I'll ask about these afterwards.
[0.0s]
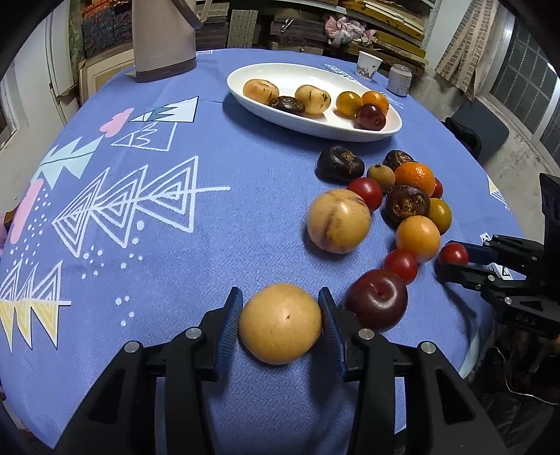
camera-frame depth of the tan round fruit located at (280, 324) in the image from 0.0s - 9.3cm
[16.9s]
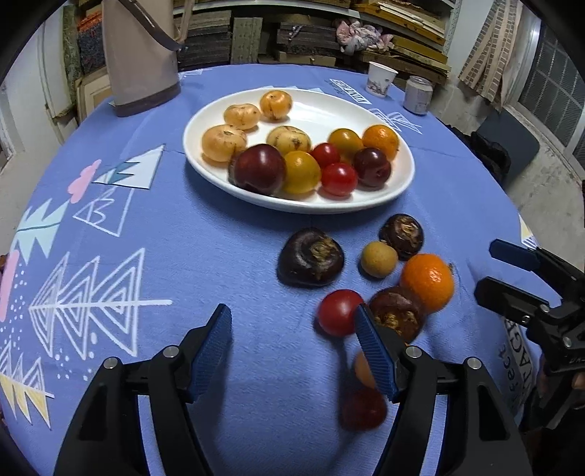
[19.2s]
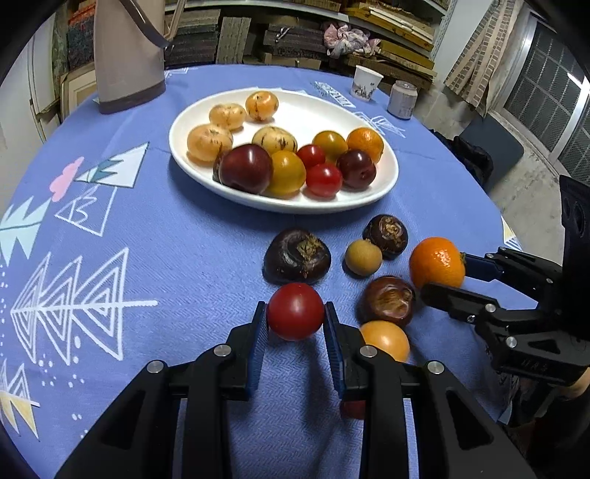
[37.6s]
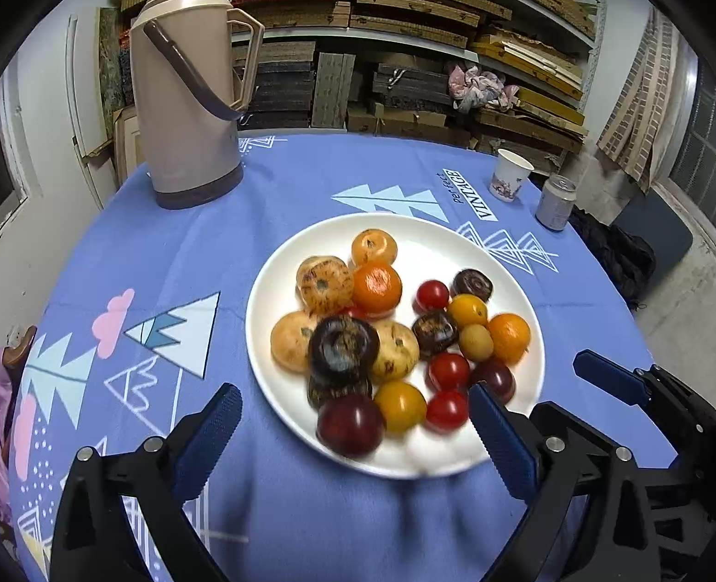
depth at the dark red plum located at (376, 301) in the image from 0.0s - 10.3cm
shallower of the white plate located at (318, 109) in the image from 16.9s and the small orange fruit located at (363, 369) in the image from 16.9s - the small orange fruit
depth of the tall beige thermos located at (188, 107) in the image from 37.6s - 25.1cm
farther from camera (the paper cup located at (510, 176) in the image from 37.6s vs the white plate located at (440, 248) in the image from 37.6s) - the paper cup
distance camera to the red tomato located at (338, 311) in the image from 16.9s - 12.5cm
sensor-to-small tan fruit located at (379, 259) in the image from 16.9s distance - 15.4cm
